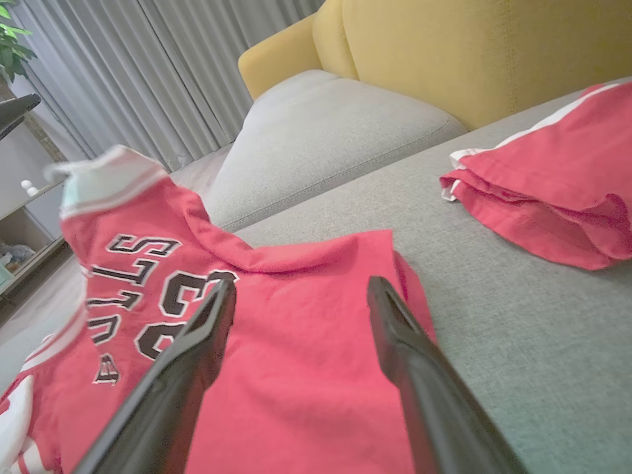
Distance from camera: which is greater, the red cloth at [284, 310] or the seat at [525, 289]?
the red cloth

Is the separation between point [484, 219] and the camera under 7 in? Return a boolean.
False

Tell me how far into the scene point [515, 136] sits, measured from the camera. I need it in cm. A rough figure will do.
It's 27 cm away.

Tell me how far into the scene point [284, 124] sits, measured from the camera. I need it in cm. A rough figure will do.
Approximately 98 cm.

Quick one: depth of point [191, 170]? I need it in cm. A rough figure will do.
Roughly 322 cm from the viewpoint.

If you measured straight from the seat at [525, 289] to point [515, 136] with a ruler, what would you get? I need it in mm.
That's roughly 144 mm.

